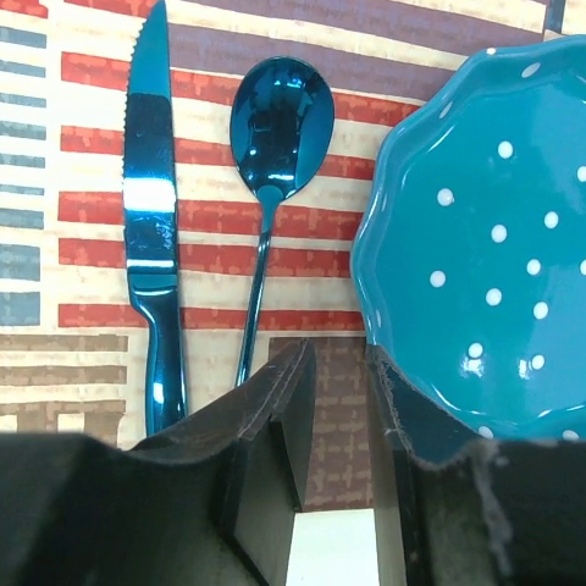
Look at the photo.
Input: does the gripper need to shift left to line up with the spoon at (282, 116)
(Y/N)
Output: Y
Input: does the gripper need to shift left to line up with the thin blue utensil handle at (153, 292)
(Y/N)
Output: Y
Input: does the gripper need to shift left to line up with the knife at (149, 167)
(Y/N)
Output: Y
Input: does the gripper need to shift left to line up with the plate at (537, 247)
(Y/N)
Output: N
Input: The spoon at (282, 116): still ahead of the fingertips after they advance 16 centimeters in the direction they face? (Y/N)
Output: N
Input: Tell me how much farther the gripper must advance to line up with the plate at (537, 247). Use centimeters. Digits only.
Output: 8.6
